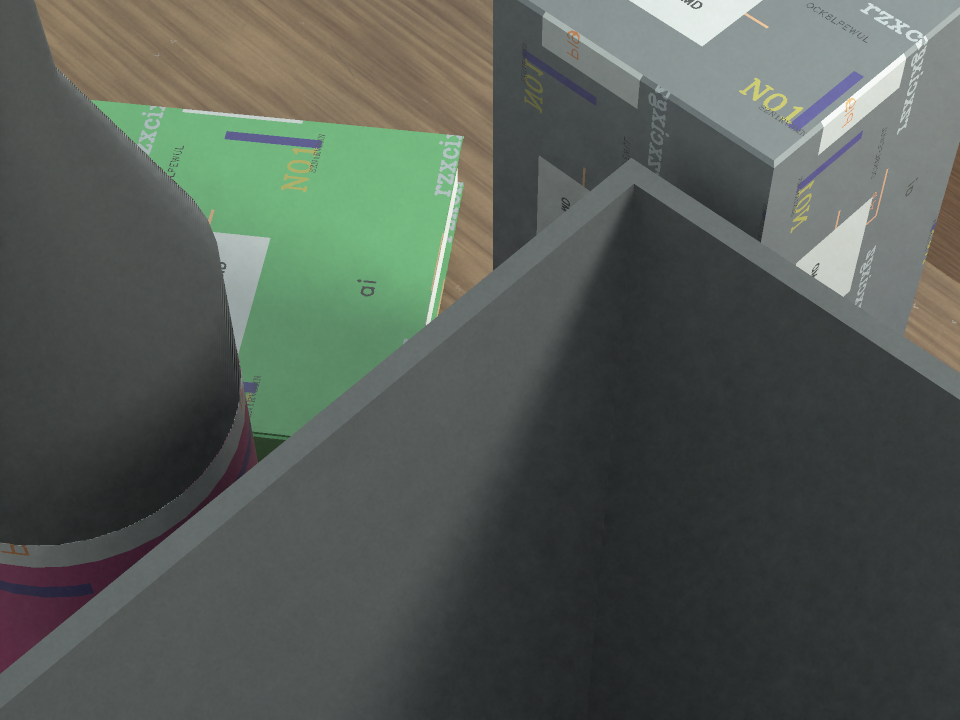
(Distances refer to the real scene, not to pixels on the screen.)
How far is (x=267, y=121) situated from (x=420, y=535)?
0.296 m

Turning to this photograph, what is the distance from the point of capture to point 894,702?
14.84 inches

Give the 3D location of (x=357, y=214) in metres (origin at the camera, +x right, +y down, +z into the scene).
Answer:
(-0.039, -0.047, 0.589)

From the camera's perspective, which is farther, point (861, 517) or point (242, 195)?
point (242, 195)

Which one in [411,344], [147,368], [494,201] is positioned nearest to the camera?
[411,344]

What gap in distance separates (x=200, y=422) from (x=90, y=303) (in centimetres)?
4.5

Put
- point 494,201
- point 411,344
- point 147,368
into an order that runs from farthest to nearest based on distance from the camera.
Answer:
1. point 494,201
2. point 147,368
3. point 411,344

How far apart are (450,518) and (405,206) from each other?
0.823ft

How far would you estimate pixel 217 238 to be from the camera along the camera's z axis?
584mm

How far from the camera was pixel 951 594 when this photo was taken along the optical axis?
1.109 feet

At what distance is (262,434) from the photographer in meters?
0.539

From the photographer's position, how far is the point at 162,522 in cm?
37.6

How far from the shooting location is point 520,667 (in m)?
0.436

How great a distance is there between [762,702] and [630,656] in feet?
0.151

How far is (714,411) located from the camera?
359mm

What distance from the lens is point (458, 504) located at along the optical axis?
0.353 meters

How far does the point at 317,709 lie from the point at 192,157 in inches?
11.35

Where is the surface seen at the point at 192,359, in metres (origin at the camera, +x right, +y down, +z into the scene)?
(-0.055, 0.000, 0.353)

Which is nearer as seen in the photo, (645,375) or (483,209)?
(645,375)

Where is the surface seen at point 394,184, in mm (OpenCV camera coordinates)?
(-28, -57, 597)

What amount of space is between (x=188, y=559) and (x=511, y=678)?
165mm

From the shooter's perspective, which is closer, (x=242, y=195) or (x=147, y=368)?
(x=147, y=368)

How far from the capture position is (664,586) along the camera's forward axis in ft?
1.378
